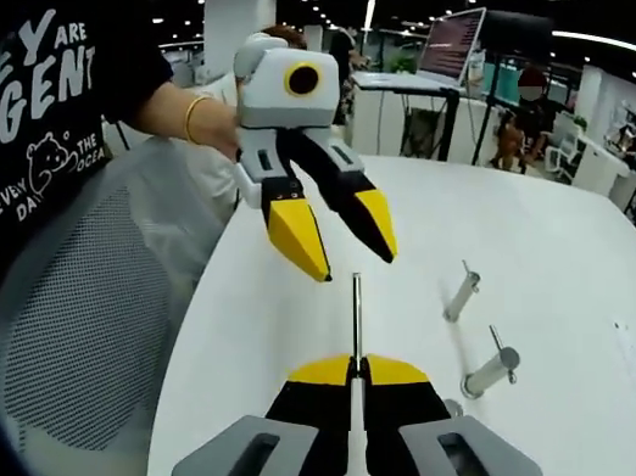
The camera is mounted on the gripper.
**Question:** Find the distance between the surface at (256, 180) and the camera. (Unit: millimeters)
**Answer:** 149 mm

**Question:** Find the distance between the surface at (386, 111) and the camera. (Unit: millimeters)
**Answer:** 1748 mm

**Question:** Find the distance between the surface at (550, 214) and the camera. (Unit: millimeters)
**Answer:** 379 mm

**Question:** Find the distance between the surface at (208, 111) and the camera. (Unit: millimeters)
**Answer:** 249 mm

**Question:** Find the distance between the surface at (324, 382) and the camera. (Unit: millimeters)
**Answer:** 81 mm

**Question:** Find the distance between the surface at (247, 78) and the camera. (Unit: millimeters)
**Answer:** 162 mm

